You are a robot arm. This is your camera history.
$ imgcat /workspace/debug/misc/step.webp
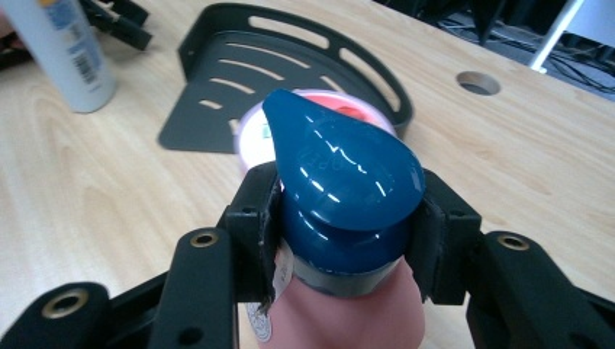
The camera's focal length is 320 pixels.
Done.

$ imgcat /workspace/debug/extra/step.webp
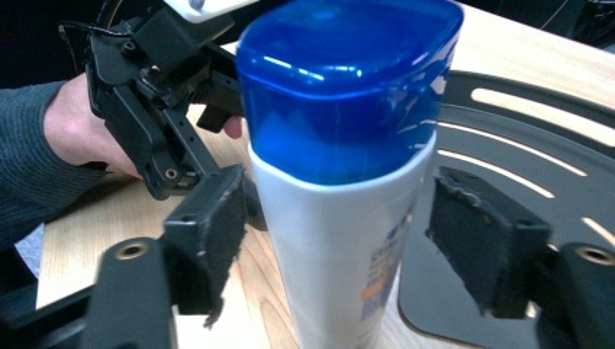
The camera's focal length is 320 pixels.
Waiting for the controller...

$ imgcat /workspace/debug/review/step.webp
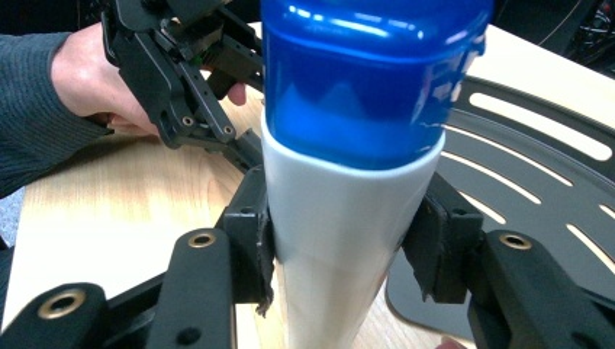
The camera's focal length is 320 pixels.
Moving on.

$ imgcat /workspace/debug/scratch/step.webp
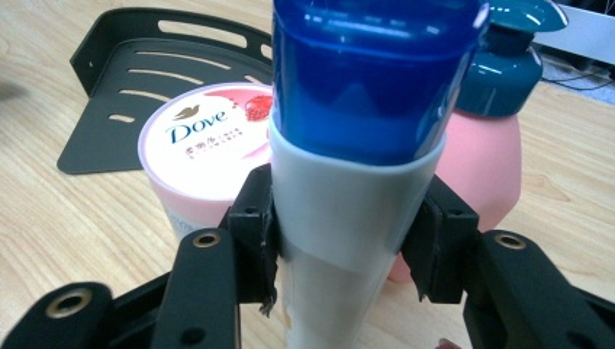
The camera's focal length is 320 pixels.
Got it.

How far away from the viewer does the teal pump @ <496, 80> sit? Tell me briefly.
I'd estimate 11.1 centimetres.
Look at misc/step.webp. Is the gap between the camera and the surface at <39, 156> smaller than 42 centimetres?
Yes.
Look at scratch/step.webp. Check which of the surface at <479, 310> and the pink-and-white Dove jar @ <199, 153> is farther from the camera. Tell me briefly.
Looks like the pink-and-white Dove jar @ <199, 153>.
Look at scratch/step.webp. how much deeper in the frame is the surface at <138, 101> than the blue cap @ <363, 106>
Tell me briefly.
It's 24.3 centimetres farther away.
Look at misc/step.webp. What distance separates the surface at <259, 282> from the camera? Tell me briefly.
The depth is 7.8 centimetres.
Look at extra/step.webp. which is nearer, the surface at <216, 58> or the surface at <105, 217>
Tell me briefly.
The surface at <216, 58> is nearer.
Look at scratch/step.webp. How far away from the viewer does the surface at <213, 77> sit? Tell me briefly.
The depth is 33.2 centimetres.
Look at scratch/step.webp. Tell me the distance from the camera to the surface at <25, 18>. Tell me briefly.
40.5 centimetres, roughly.
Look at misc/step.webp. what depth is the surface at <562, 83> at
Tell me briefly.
It's roughly 37.2 centimetres from the lens.
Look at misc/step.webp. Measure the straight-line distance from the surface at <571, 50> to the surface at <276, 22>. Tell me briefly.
Looks like 188.4 centimetres.
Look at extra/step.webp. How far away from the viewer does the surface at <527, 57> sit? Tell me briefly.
Close to 37.3 centimetres.
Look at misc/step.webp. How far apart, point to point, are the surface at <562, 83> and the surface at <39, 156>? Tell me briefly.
I'd say 55.0 centimetres.
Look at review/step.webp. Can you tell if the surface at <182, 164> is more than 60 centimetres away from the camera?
No.
